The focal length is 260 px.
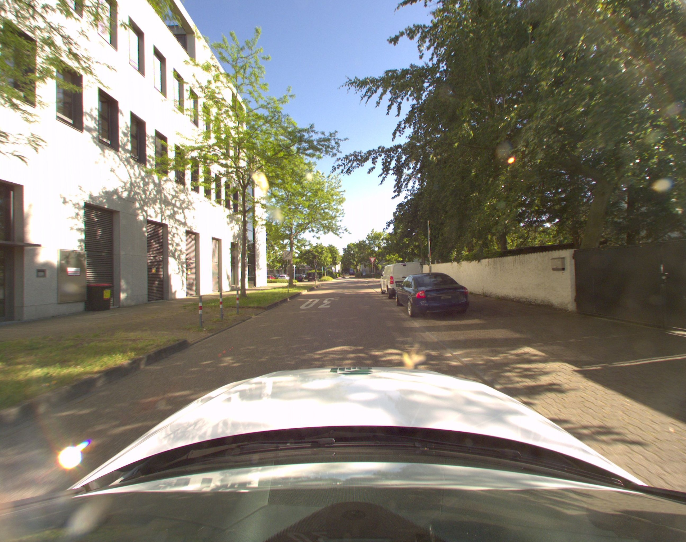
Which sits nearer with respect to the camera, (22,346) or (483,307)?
(22,346)

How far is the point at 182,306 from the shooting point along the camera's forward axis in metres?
11.4

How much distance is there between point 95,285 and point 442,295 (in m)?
12.9

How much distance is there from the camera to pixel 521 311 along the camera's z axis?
804 centimetres

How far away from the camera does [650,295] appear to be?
5.52m

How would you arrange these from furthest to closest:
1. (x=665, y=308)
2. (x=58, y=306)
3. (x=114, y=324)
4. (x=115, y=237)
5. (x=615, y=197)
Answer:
(x=115, y=237) > (x=58, y=306) > (x=615, y=197) > (x=114, y=324) > (x=665, y=308)

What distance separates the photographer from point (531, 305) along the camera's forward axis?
8.94 meters

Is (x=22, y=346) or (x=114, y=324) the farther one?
(x=114, y=324)

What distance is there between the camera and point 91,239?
1057cm

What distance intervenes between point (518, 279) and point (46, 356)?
13.0 metres

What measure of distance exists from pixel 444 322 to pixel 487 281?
240 inches

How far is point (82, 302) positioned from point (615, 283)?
1703 centimetres

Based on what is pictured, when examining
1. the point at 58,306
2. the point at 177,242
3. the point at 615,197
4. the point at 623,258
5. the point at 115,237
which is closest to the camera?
the point at 623,258

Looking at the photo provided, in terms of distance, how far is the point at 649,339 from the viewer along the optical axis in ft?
15.6

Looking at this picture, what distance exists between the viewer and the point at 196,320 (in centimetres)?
850

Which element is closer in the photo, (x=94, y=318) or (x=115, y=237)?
(x=94, y=318)

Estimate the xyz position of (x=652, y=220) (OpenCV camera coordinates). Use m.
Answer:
(9.63, -1.54, 8.11)

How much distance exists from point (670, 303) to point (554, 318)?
2058 millimetres

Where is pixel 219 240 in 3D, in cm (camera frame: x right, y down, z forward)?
(-1007, -223, 2020)

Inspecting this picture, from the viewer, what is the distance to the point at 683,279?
496 cm

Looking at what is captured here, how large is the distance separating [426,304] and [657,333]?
15.1 ft

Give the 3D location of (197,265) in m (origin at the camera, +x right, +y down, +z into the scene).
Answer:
(-10.21, -0.30, 17.46)

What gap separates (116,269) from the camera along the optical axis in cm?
1144
